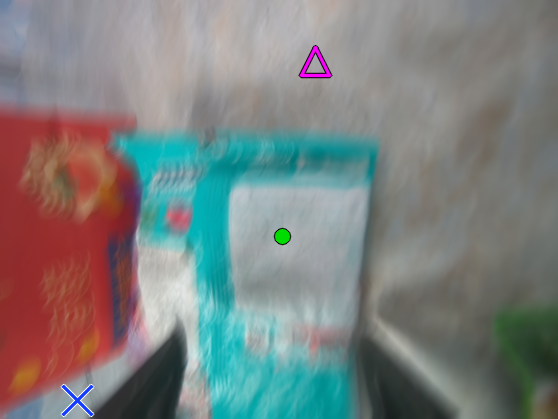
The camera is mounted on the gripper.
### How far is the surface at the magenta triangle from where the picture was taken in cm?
~10.4 cm

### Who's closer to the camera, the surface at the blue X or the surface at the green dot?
the surface at the green dot

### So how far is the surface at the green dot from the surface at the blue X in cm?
~84.6 cm

